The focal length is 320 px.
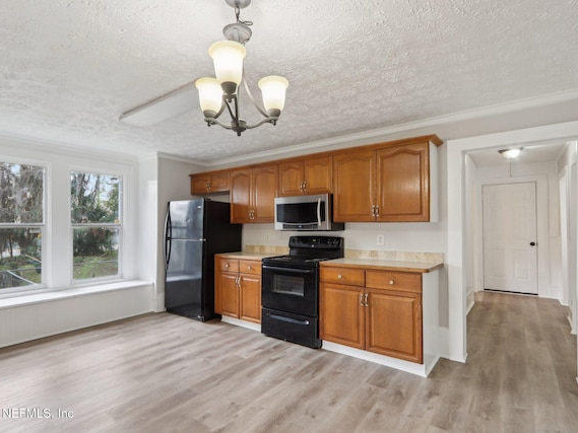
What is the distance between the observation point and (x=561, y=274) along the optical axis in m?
5.48

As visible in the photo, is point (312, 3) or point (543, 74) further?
point (543, 74)

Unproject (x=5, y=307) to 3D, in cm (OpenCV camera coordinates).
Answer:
(-301, 97, 341)

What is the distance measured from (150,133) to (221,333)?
2.48 m

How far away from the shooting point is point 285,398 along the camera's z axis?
2441mm

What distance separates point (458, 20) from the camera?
1665mm

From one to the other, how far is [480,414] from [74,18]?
11.2ft

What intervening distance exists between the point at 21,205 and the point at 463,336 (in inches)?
202

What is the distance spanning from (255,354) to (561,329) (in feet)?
12.1

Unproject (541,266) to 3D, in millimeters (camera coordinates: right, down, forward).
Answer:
(4397, 865, 5660)

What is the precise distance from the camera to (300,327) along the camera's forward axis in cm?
346

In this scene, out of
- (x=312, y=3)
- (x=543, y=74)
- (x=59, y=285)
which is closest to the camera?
(x=312, y=3)

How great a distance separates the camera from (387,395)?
2479mm

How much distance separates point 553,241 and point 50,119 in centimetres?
739

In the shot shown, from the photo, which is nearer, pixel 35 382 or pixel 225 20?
pixel 225 20

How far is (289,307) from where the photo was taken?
3.56 meters

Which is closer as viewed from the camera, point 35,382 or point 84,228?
point 35,382

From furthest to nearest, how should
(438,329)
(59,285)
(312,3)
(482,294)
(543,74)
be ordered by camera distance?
1. (482,294)
2. (59,285)
3. (438,329)
4. (543,74)
5. (312,3)

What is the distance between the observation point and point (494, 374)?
281 cm

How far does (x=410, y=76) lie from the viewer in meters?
2.30

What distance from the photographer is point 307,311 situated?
3422 mm

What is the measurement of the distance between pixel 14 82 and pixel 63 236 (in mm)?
2395

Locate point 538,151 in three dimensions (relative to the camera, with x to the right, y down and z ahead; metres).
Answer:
(3.70, -0.96, 4.82)
